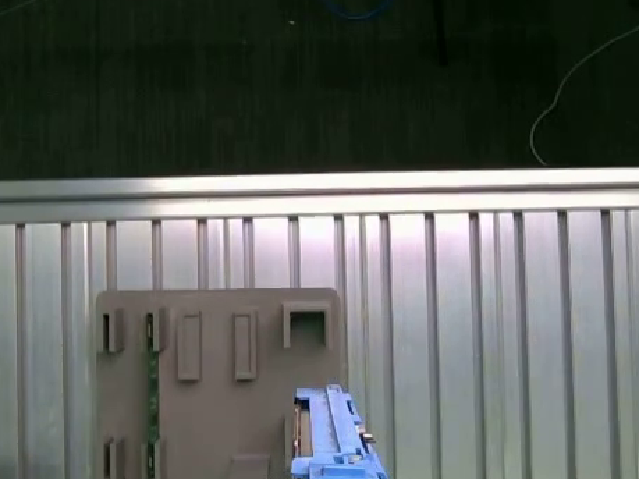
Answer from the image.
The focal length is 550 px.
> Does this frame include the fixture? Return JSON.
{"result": true}
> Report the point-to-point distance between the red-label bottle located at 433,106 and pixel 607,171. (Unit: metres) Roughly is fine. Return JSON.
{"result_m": null}
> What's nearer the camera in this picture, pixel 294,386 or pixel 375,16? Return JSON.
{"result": "pixel 294,386"}
